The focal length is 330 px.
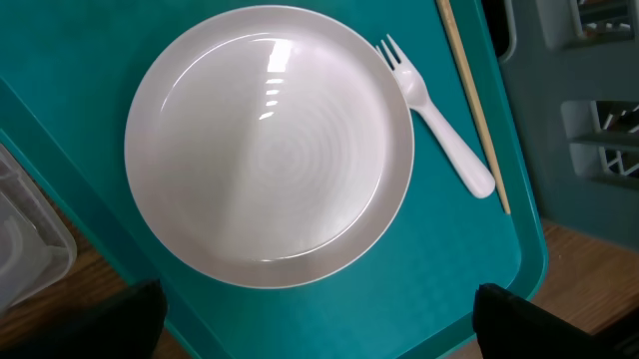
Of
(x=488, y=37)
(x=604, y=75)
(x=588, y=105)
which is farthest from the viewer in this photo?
(x=488, y=37)

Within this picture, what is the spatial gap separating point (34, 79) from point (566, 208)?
1.243ft

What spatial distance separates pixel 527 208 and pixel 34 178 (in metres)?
0.361

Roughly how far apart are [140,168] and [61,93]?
0.064 meters

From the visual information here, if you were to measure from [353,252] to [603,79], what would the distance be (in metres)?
0.184

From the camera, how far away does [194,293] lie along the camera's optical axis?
0.805ft

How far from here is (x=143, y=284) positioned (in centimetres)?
8.6

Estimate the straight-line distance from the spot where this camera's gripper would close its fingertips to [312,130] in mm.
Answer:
149

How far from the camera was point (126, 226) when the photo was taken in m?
0.221

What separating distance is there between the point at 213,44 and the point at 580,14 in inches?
8.29

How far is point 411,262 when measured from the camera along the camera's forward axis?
281 millimetres

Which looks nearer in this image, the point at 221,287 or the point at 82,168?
the point at 82,168

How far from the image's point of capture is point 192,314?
248 millimetres

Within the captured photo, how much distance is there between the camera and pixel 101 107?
199mm

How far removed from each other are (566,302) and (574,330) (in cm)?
36.6

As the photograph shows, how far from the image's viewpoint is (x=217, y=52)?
0.641 feet

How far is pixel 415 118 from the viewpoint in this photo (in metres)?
0.244

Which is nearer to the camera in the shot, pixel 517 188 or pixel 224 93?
pixel 224 93

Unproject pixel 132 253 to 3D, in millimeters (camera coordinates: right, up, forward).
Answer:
(-129, -50, 222)

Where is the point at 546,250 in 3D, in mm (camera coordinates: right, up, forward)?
(207, -65, 295)

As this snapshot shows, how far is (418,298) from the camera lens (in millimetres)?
294

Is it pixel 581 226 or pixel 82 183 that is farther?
pixel 581 226

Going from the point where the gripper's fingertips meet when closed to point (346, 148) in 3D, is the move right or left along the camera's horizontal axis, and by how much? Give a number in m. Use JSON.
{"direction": "right", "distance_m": 0.020}

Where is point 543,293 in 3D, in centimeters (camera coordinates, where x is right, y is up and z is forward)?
(23.2, -11.8, 33.5)

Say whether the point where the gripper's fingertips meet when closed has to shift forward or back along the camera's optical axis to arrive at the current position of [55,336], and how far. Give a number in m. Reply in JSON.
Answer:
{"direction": "back", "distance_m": 0.035}

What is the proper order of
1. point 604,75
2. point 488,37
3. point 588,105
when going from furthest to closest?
point 488,37 → point 588,105 → point 604,75

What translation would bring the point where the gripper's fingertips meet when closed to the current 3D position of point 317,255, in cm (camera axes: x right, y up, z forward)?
(-0.2, -2.4, 15.2)
